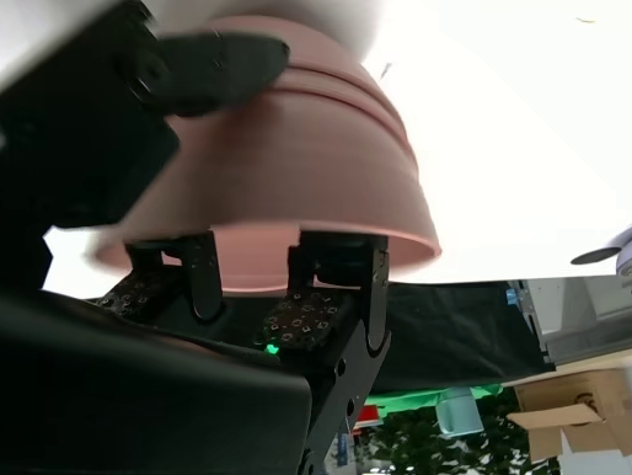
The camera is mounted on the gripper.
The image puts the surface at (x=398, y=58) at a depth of twenty-four centimetres.
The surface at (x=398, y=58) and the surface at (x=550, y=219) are thirty-one centimetres apart.
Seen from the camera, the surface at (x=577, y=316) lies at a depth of one hundred ninety-two centimetres.
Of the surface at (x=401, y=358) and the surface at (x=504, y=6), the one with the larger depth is the surface at (x=401, y=358).
